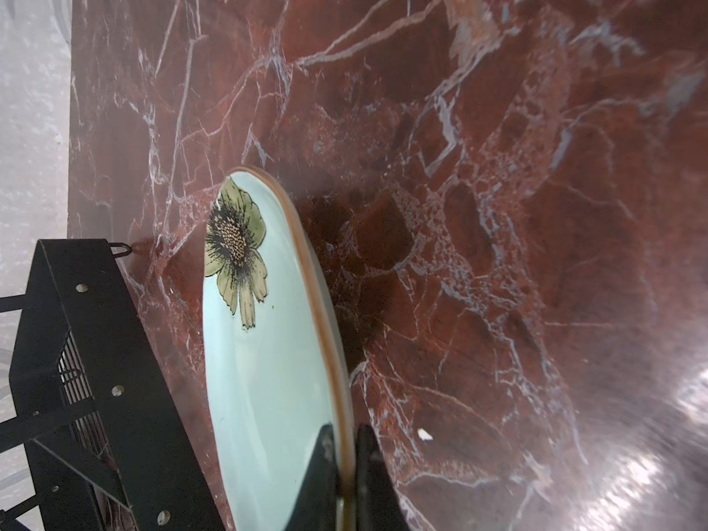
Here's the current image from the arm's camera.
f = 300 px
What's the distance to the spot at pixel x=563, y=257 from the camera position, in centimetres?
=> Roughly 12.2 cm from the viewpoint.
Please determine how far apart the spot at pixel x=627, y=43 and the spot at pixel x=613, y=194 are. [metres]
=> Close to 0.048 m.
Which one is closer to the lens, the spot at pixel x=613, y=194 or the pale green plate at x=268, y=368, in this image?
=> The spot at pixel x=613, y=194 is the nearer one.
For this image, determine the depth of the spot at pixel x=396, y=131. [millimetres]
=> It's roughly 153 mm from the lens.
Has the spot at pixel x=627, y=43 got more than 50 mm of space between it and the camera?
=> Yes
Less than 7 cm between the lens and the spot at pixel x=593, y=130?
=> No
